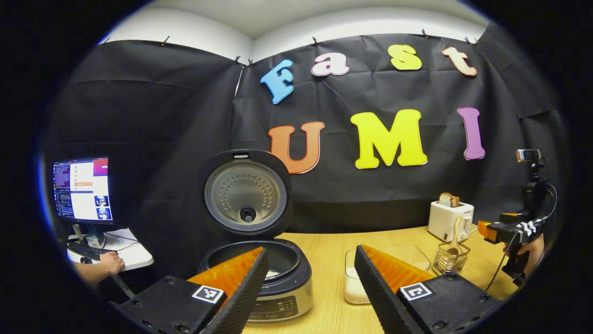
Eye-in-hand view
- which farther point (440,197) or the rice cooker at (270,284): point (440,197)
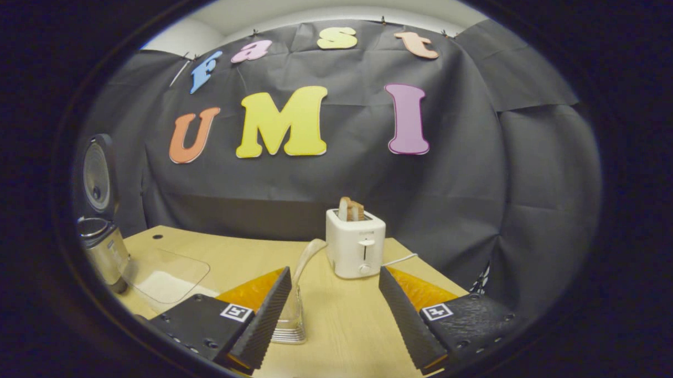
- which farther point (391,158) or point (324,296): point (391,158)
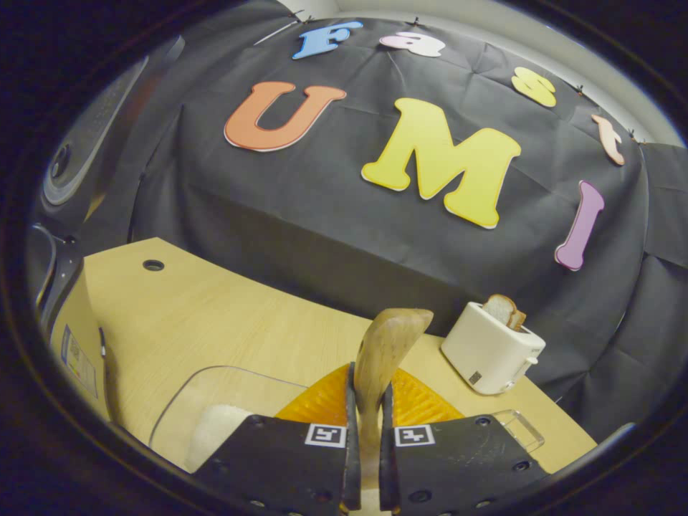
- which farther point (239,328) or the wooden spoon at (385,351): point (239,328)
